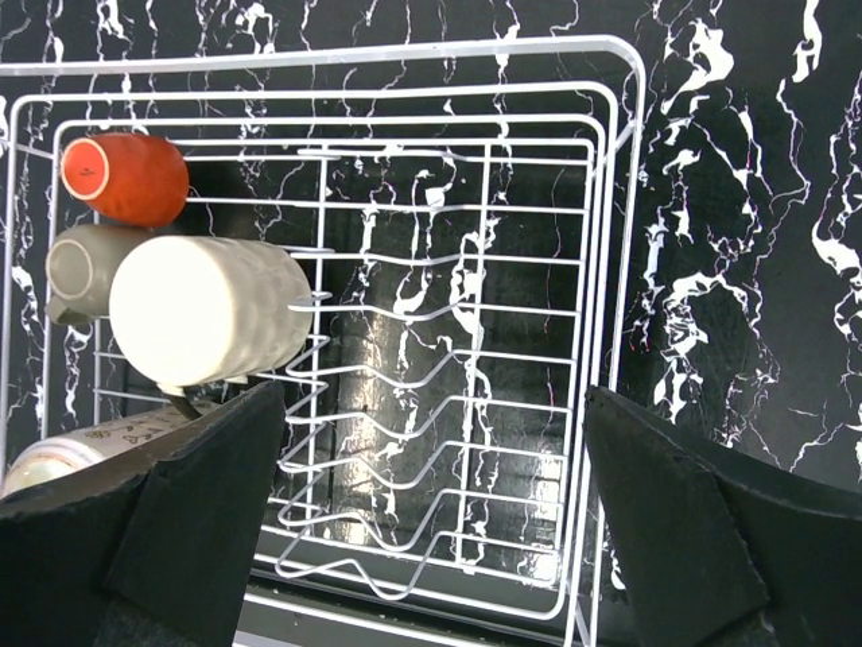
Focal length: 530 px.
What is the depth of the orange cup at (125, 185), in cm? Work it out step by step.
Actual span ≈ 5.9 cm
Edge pixels: (125, 132), (125, 223)
Span in the image = 223 - 132 = 91 px
Distance = focal length * actual span / span in the image = 530 * 5.9 / 91 = 34.4 cm
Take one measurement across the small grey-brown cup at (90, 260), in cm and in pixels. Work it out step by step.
Actual span ≈ 7.8 cm
Edge pixels: (55, 321), (111, 226)
Span in the image = sqrt((111 - 55)^2 + (321 - 226)^2) = 110 px
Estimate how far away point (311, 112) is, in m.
0.379
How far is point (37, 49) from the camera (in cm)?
43.5
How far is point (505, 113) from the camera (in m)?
0.347
